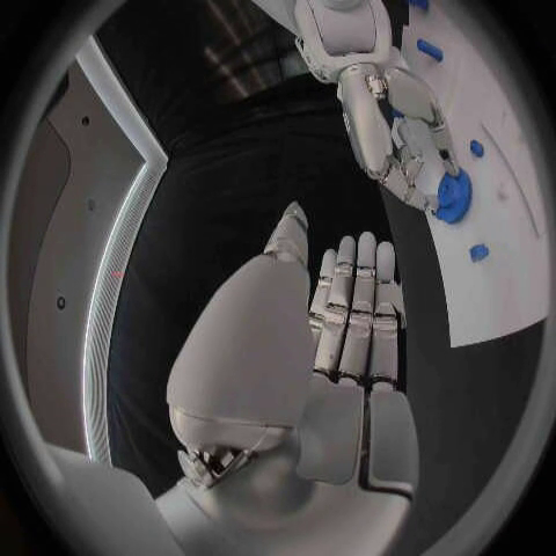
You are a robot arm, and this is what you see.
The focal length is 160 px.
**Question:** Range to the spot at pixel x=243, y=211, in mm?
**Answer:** 812 millimeters

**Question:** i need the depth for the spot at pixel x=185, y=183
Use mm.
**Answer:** 1039 millimeters

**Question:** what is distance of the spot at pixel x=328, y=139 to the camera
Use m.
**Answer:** 0.888 meters

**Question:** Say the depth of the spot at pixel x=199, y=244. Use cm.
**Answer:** 80.5 centimeters

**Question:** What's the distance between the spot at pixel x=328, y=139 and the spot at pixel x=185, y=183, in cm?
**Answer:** 110.2 centimeters

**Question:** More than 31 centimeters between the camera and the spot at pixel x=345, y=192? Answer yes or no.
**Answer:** yes

